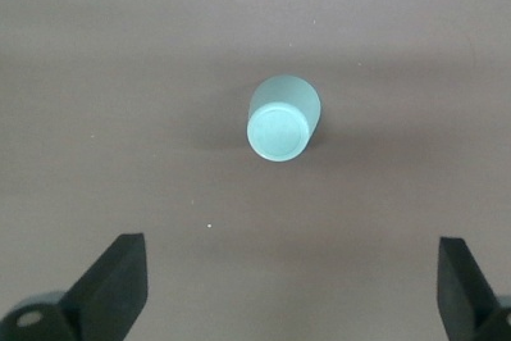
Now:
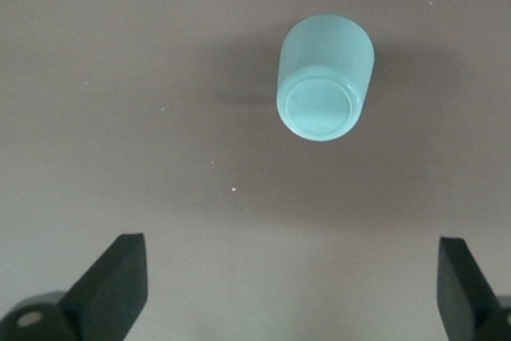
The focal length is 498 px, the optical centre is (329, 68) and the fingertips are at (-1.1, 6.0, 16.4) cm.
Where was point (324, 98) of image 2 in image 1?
[282, 126]
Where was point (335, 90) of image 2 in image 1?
[290, 120]
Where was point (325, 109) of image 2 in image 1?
[283, 135]
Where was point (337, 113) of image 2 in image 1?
[292, 138]
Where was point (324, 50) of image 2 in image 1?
[283, 93]
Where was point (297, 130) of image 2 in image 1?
[261, 151]
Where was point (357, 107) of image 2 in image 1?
[307, 135]
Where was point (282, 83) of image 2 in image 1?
[251, 118]
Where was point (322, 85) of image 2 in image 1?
[281, 115]
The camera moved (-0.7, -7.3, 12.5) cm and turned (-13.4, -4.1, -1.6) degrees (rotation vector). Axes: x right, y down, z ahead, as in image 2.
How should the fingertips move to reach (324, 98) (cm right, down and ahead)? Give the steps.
In image 1: (282, 126)
Lens distortion: small
Without the rotation = (282, 126) rotated by (13.4, 4.1, 1.6) degrees = (318, 8)
Disparity in y = 8 − 98 = -90 px
Pixels from centre = 8 − 68 = -60 px
Depth = (focal length × move down − pixels from centre × move ahead) ÷ disparity = (498 × (-7.3) − (-60) × 12.5) ÷ (-90) = (-3635.4 − (-750)) ÷ (-90) = -2885.4 ÷ (-90) = 32.1 cm
Right of the camera = (x − centre x) × depth ÷ focal length = (324 − 329) × 32.1 ÷ 498 = -0.3 cm
Down from the camera = (y − centre y) × depth ÷ focal length = (98 − 68) × 32.1 ÷ 498 = 1.9 cm
From the fingertips = (right, down, depth) − fingertips = (-0.3, 1.9, 32.1) − (-1.1, 6.0, 16.4) = (0.8, -4.1, 15.7) cm
Between the fingers? no
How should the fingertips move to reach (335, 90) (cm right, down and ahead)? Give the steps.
In image 1: (290, 120)
Lens distortion: small
Without the rotation = (290, 120) rotated by (13.4, 4.1, 1.6) degrees = (326, 2)
Disparity in y = 2 − 90 = -88 px
Pixels from centre = 2 − 68 = -66 px
Depth = (focal length × move down − pixels from centre × move ahead) ÷ disparity = (498 × (-7.3) − (-66) × 12.5) ÷ (-88) = (-3635.4 − (-825)) ÷ (-88) = -2810.4 ÷ (-88) = 31.9 cm
Right of the camera = (x − centre x) × depth ÷ focal length = (335 − 329) × 31.9 ÷ 498 = 0.4 cm
Down from the camera = (y − centre y) × depth ÷ focal length = (90 − 68) × 31.9 ÷ 498 = 1.4 cm
From the fingertips = (right, down, depth) − fingertips = (0.4, 1.4, 31.9) − (-1.1, 6.0, 16.4) = (1.5, -4.6, 15.5) cm
Between the fingers? no
